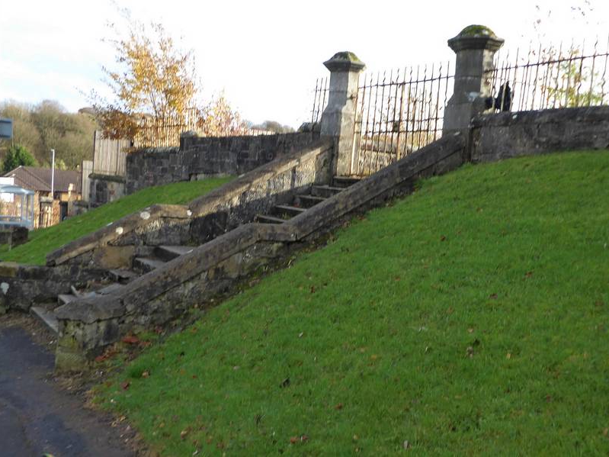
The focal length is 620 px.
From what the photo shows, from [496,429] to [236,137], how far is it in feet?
39.1

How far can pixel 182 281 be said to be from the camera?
7429mm

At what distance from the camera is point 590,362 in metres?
3.98

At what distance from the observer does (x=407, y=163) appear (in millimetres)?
9208

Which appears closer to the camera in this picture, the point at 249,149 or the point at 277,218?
the point at 277,218

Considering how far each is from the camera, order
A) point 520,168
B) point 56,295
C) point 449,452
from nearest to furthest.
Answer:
1. point 449,452
2. point 520,168
3. point 56,295

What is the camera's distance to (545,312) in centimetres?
468

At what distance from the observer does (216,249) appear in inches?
301

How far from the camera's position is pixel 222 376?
17.9 ft

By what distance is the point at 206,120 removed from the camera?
86.4 feet

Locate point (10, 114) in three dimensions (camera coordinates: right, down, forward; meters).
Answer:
(-28.25, -10.98, 59.77)

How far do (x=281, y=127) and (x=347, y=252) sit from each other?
58.7 feet

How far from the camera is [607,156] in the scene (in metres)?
7.36

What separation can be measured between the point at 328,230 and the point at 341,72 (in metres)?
4.20

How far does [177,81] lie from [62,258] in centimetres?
1601

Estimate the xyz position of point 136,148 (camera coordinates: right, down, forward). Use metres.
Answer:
(-5.47, -2.60, 20.20)

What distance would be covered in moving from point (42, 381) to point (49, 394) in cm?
54

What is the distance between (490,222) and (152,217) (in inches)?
213

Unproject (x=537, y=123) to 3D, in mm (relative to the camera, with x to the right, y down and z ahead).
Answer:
(3229, -1456, 8603)

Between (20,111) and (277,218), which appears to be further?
(20,111)

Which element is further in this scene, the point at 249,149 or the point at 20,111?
the point at 20,111

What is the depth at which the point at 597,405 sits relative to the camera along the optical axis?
3614 mm

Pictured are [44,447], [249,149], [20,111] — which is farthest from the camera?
[20,111]
